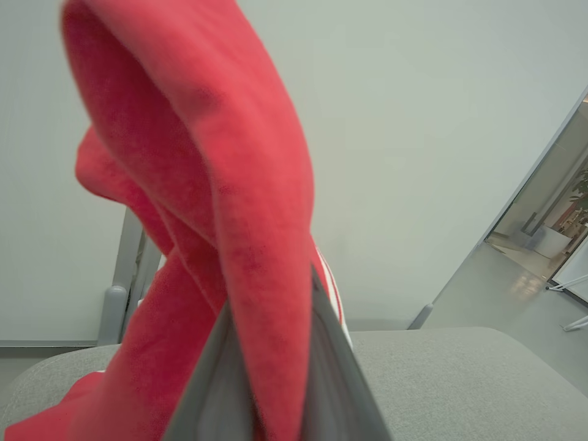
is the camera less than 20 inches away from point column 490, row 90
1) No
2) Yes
1
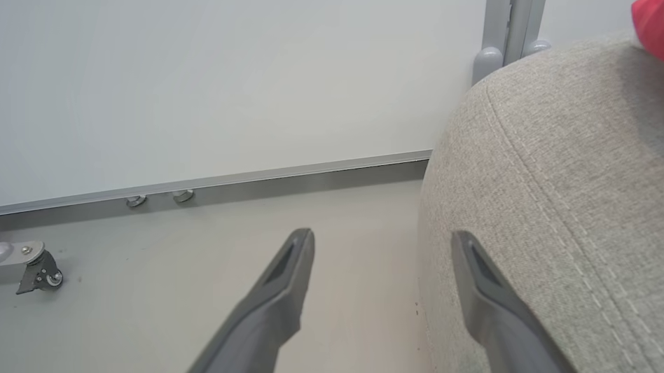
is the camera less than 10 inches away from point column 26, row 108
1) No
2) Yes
1
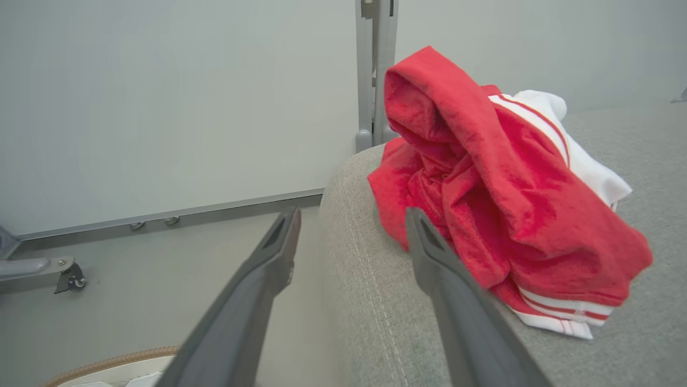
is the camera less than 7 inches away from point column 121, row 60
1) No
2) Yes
1
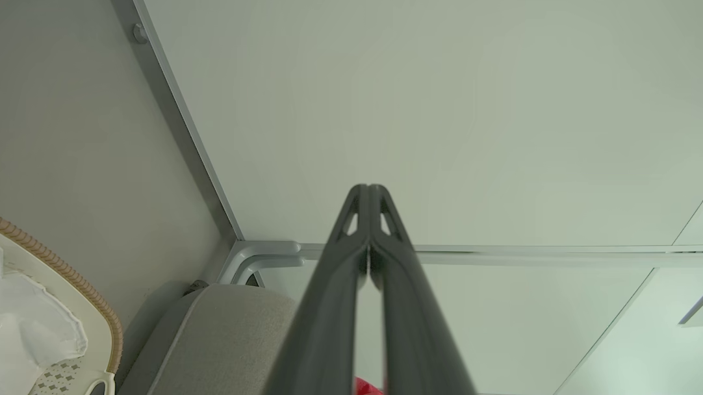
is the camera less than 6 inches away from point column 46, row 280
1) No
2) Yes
1
